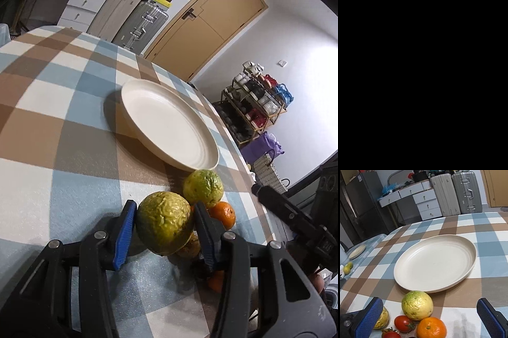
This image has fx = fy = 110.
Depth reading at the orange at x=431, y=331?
~0.12 metres
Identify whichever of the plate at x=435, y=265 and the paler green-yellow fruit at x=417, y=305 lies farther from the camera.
The plate
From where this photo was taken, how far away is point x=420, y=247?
~0.35 metres
